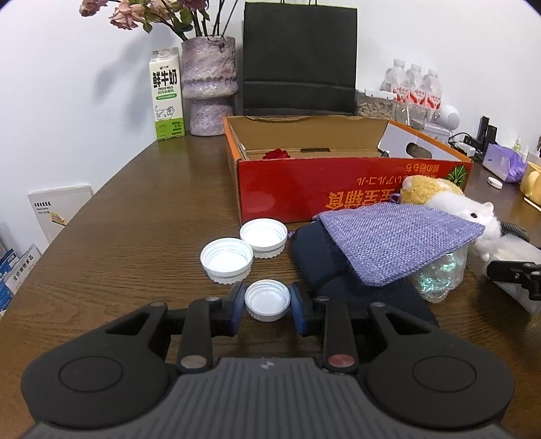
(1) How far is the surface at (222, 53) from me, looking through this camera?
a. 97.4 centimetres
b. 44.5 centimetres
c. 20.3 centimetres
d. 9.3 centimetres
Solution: b. 44.5 centimetres
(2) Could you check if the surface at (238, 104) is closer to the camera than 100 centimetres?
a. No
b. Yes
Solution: b. Yes
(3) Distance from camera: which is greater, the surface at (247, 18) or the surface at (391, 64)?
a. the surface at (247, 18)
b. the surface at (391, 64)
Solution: b. the surface at (391, 64)
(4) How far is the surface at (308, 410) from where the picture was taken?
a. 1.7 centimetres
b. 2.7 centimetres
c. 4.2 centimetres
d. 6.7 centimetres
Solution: c. 4.2 centimetres
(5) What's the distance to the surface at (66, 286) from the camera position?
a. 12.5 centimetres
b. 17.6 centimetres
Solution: b. 17.6 centimetres
